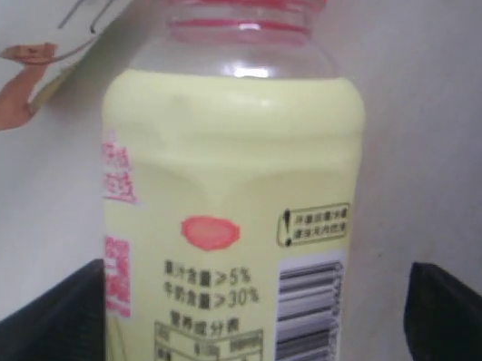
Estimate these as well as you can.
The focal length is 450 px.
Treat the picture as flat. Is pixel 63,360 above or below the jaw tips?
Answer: below
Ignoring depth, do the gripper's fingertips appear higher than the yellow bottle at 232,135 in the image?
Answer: no
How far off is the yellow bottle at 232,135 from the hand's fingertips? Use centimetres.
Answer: 5
